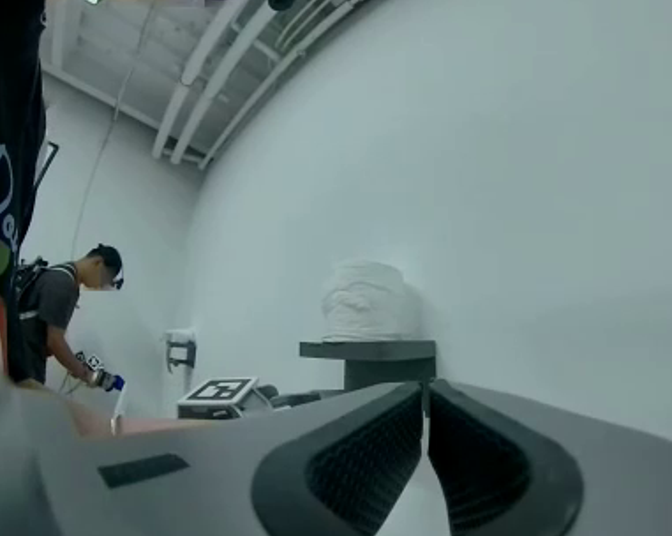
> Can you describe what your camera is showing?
Past two dark gripper fingers, there is a white bundle on a dark ledge against a white wall, with a person in a cap working at the left beneath exposed ceiling pipes.
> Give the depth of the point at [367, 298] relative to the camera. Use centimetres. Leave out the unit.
31.6
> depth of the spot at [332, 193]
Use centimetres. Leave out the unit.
60.3
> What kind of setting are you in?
Indoors, a room with plain white walls
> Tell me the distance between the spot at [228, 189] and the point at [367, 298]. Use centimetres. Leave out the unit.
133.3
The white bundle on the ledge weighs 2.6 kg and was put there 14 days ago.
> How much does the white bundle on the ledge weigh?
2.6 kg
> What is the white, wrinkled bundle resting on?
A dark grey ledge
